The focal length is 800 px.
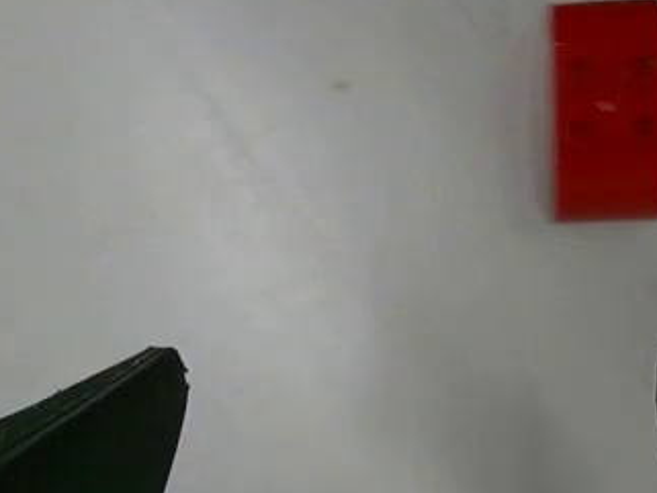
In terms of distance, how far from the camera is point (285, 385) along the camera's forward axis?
0.255m

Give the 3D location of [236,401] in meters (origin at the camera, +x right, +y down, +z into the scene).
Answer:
(-0.029, 0.050, 0.260)

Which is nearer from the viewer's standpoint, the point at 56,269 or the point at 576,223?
the point at 576,223

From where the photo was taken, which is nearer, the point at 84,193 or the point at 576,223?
the point at 576,223

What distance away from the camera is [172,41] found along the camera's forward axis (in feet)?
0.866

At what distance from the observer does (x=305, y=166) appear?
0.253 metres

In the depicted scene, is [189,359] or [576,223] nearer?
[576,223]

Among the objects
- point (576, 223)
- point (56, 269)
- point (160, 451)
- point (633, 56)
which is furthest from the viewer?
point (56, 269)

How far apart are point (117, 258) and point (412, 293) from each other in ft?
0.317

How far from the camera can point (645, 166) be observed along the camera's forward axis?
8.19 inches

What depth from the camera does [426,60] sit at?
0.242m

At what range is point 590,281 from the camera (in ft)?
0.753

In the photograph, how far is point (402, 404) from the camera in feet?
0.805

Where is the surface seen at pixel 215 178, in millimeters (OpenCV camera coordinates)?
(-34, -21, 260)

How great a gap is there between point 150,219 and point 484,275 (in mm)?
108

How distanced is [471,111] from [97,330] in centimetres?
13.9

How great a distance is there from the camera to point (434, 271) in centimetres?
24.2

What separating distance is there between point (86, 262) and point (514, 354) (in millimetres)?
141

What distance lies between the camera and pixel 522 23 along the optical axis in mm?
234

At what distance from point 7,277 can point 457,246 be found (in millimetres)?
150

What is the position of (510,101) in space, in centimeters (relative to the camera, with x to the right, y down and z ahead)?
(5.4, -4.3, 23.5)

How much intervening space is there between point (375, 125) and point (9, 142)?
12.2 centimetres

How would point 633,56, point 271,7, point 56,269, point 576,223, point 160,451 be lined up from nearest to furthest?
point 160,451 → point 633,56 → point 576,223 → point 271,7 → point 56,269
